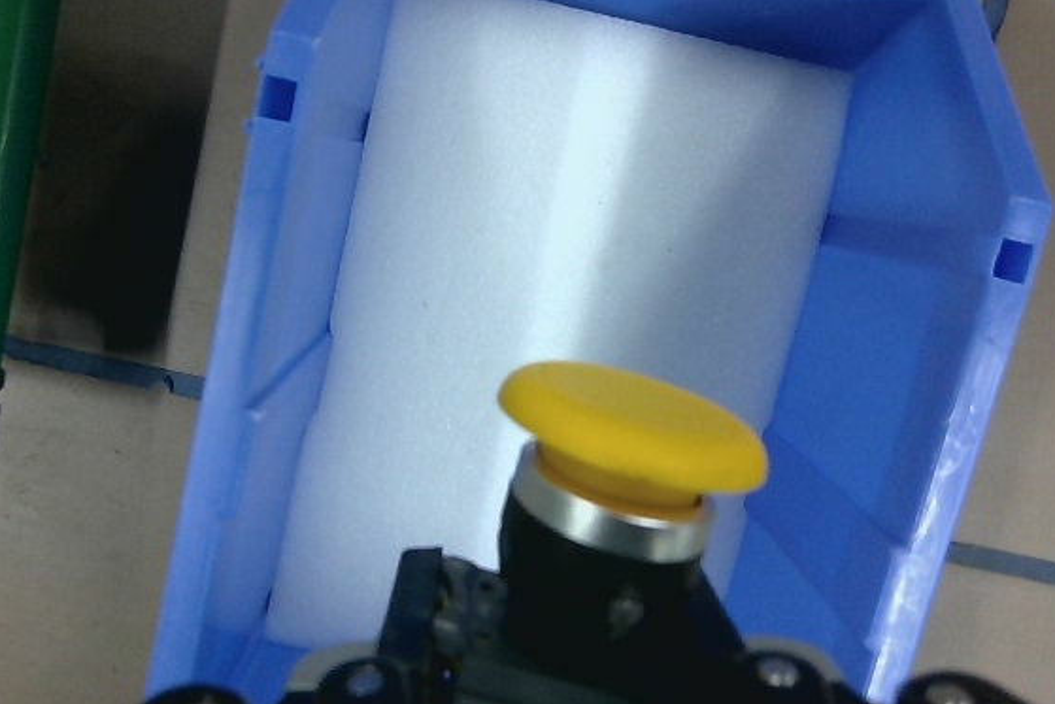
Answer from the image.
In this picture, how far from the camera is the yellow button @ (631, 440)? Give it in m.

About 0.132 m

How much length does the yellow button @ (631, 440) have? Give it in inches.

About 1.7 in

